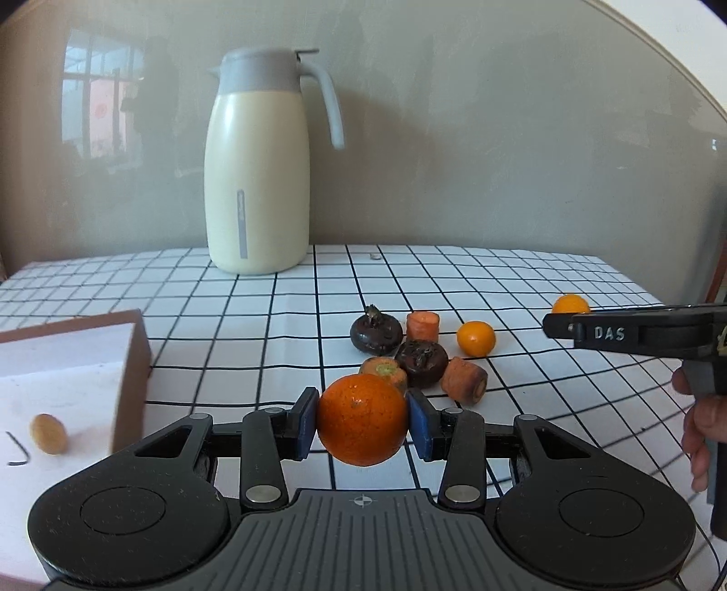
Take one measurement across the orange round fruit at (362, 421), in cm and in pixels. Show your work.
Actual size ≈ 3.8 cm
Endpoints: (362, 373), (362, 466)
Size in the image = 466 − 373 = 93 px
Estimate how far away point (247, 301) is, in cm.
34.9
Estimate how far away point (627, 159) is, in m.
0.504
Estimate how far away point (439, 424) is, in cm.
10.4
